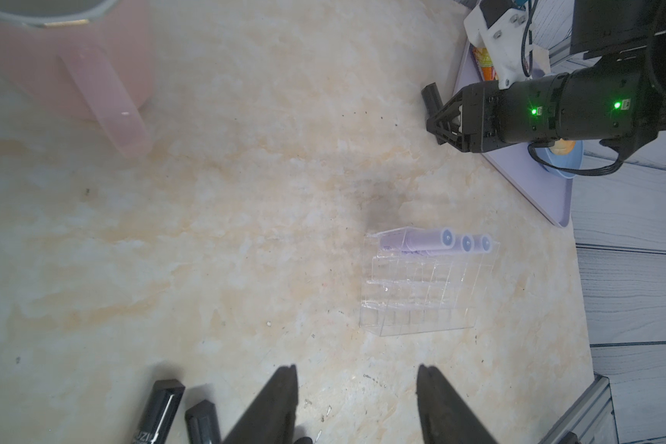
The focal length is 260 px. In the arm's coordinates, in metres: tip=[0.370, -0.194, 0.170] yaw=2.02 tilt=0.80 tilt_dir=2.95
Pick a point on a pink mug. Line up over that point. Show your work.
Pink mug: at (71, 62)
Spot straight below the gripper: (257, 312)
Error right in the picture: about -0.098 m
Error up in the picture: about 0.112 m
Picture right, in the arm's axes = (cos(yaw), sin(yaw)) = (cos(2.02), sin(2.02)) = (-0.434, 0.901)
Picture up, in the arm's axes = (-sin(yaw), cos(yaw)) = (-0.901, -0.434)
Move = error right * picture right + error up * picture up = -0.098 * (-0.434, 0.901) + 0.112 * (-0.901, -0.434) = (-0.058, -0.137) m
New position = tip + move = (0.370, -0.194) + (-0.058, -0.137) = (0.312, -0.331) m
Distance to move = sqrt((-0.058)^2 + (-0.137)^2) = 0.149 m
Lined up to begin with (within 0.02 m)? 0.149 >= 0.02, so no
